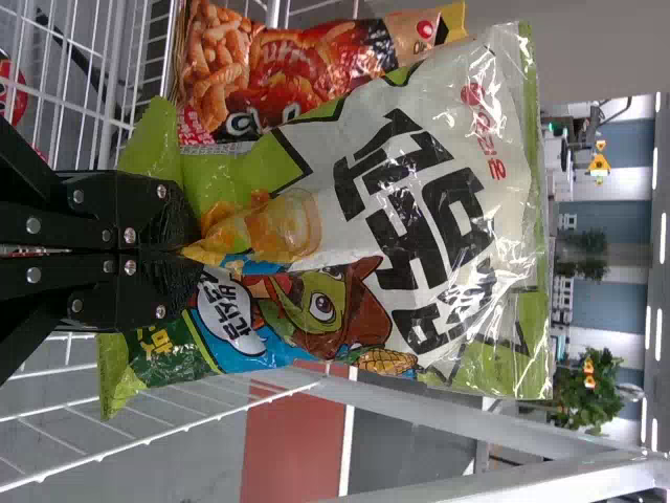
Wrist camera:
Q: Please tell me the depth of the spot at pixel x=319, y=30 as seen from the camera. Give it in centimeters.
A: approx. 29.4 cm
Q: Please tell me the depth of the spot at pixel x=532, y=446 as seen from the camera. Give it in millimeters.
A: approx. 251 mm
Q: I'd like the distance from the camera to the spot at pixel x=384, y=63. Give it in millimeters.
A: approx. 279 mm
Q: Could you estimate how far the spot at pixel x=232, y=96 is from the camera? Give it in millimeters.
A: approx. 288 mm
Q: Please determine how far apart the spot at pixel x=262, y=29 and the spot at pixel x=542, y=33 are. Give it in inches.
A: approx. 54.8 in
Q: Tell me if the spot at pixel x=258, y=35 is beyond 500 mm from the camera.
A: nope
